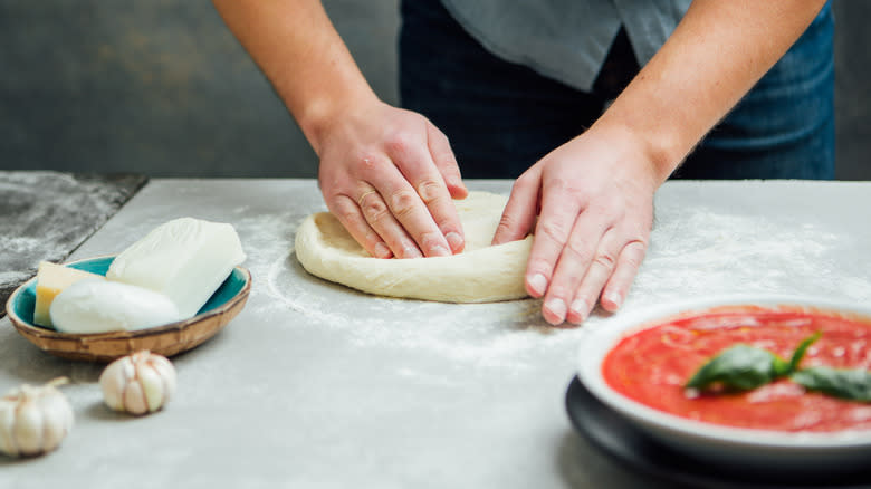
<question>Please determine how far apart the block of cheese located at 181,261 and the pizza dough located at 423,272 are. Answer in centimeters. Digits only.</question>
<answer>22.0</answer>
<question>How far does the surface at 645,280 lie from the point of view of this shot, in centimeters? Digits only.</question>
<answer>110.8</answer>
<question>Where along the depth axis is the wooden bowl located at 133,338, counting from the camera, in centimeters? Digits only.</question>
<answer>91.7</answer>
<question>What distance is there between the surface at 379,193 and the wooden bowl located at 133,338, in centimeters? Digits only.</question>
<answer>33.0</answer>
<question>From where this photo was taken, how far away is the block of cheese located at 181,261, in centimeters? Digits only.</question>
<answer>95.7</answer>
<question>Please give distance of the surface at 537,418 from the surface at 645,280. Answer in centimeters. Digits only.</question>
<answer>26.3</answer>
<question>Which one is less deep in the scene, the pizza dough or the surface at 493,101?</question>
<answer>pizza dough</answer>
